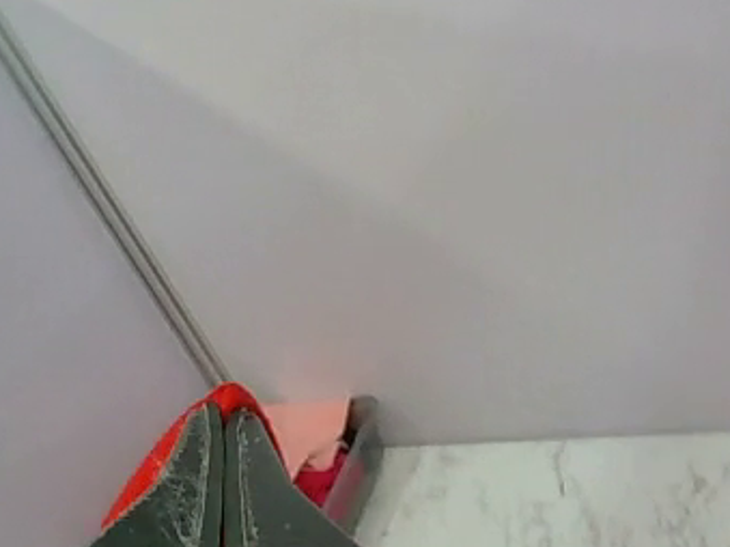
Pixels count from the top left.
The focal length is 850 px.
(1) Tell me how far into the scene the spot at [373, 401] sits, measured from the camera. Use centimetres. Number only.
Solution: 122.4
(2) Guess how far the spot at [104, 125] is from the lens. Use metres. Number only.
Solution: 1.158
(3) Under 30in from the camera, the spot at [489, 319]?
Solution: No.
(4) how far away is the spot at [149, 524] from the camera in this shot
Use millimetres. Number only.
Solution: 90
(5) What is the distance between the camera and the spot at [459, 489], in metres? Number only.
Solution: 1.104
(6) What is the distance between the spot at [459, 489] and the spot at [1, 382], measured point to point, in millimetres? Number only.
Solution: 618
